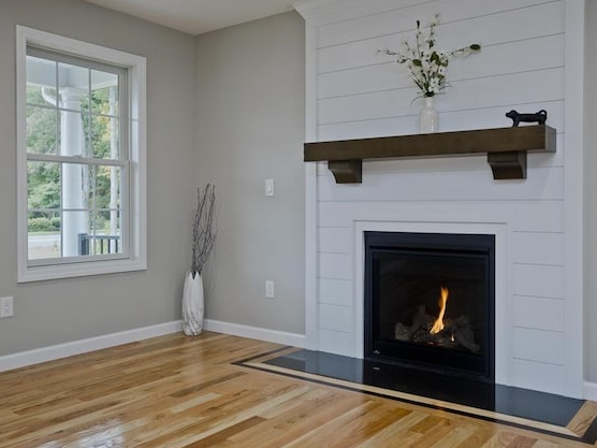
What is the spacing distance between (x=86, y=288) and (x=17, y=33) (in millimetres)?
1647

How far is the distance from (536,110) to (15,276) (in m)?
3.10

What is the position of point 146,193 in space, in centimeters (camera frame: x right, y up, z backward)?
(-112, 22, -436)

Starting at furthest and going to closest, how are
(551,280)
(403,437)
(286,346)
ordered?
(286,346), (551,280), (403,437)

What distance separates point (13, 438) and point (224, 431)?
0.88 metres

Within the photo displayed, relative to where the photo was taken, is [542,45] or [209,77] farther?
[209,77]

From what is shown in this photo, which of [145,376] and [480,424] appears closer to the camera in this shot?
[480,424]

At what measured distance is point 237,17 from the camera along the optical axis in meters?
4.27

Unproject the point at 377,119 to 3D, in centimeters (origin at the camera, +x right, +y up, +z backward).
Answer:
(48, 64, -367)

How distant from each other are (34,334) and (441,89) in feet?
9.37

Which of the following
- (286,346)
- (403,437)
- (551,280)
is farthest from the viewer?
(286,346)

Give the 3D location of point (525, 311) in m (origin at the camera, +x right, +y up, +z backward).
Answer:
(1.20, -0.46, -3.18)

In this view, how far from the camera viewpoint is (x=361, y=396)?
305cm

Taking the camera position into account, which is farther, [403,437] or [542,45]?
[542,45]

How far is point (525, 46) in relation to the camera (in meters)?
3.15

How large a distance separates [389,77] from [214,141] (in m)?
1.58

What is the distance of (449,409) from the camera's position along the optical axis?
2.86 metres

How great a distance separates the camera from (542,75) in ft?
10.2

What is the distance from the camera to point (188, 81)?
184 inches

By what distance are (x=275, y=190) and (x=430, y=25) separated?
1516mm

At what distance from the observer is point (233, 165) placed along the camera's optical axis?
450cm

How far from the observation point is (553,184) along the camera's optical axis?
3.07 metres

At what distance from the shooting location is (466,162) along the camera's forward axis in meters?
3.33
